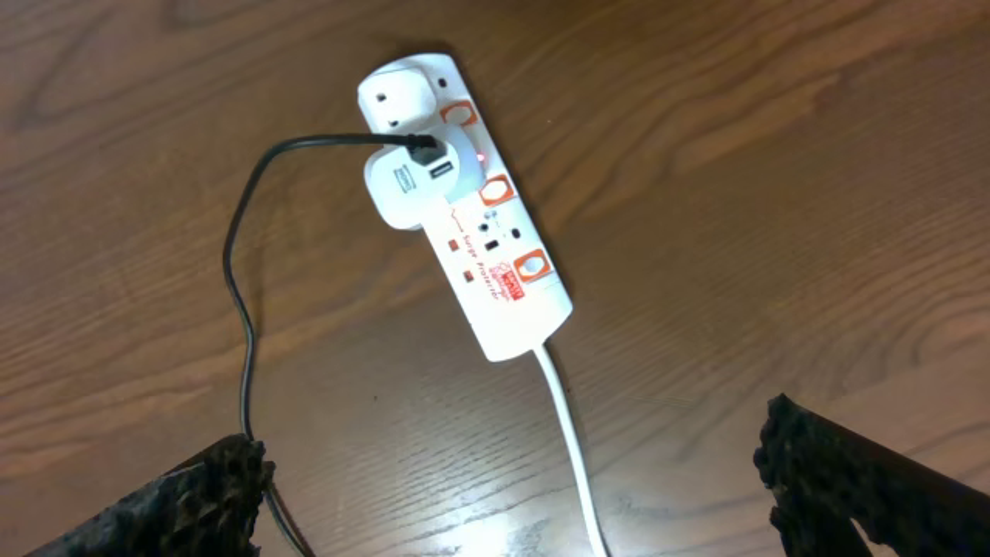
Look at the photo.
If I'm looking through this camera, how far away is the white adapter at pixel (449, 194)?
0.29m

The white adapter at pixel (449, 194), relative to the gripper: left side or right side?
Left

